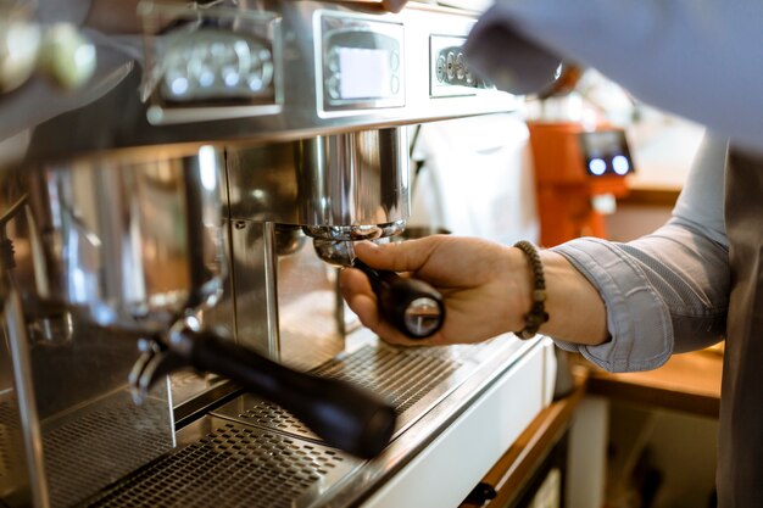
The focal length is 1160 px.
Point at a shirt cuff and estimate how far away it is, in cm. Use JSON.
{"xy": [623, 308], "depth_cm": 89.0}
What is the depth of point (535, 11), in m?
0.67
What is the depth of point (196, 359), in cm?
69.5
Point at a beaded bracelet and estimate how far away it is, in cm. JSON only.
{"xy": [538, 292], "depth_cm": 86.4}
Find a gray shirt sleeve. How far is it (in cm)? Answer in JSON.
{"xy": [662, 278], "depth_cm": 91.7}
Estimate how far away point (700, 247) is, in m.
0.95
